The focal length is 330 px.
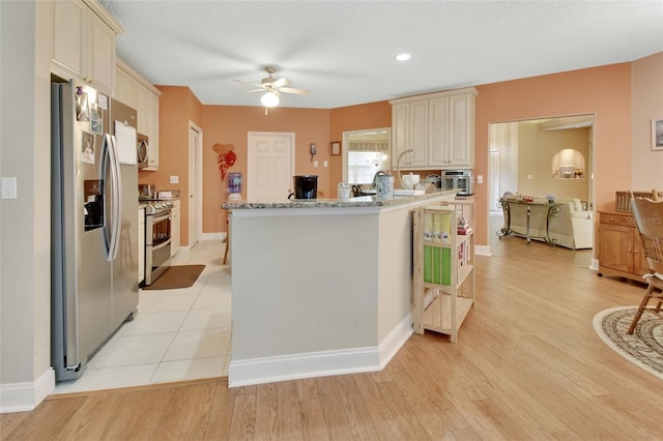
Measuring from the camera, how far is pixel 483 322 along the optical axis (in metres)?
2.65

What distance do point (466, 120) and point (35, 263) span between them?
5188 mm

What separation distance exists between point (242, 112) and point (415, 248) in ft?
16.9

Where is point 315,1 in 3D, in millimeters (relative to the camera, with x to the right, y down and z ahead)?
(-134, -1830, 2789)

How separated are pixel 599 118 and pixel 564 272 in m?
2.04

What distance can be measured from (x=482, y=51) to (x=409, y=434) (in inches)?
155

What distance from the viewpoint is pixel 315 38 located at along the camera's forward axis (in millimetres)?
3492

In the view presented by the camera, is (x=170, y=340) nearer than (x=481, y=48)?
Yes

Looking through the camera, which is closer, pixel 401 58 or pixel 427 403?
pixel 427 403

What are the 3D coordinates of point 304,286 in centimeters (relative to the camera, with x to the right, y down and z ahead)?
(-15, 37, 188)

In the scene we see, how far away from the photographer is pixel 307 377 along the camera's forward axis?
1883mm

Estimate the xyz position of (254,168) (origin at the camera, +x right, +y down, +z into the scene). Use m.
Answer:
(-1.51, -1.02, 6.54)

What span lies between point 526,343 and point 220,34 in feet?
12.6

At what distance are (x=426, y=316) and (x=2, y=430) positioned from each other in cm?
247

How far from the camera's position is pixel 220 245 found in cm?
583

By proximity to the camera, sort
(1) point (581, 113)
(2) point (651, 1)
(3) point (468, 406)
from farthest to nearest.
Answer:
1. (1) point (581, 113)
2. (2) point (651, 1)
3. (3) point (468, 406)

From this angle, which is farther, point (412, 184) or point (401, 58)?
point (401, 58)

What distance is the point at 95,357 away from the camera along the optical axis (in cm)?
212

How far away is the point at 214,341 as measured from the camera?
7.72 feet

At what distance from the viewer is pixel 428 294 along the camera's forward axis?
9.35 ft

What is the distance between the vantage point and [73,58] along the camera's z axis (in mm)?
2205

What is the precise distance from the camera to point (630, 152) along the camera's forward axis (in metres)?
4.13

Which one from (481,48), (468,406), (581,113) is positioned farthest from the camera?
(581,113)
